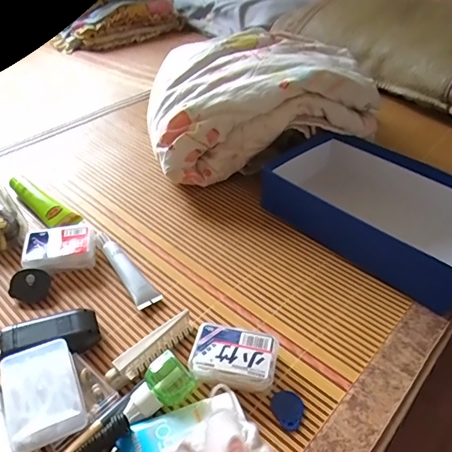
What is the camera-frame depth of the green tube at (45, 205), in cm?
62.3
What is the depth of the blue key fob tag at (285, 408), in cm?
40.4
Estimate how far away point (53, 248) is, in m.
0.532
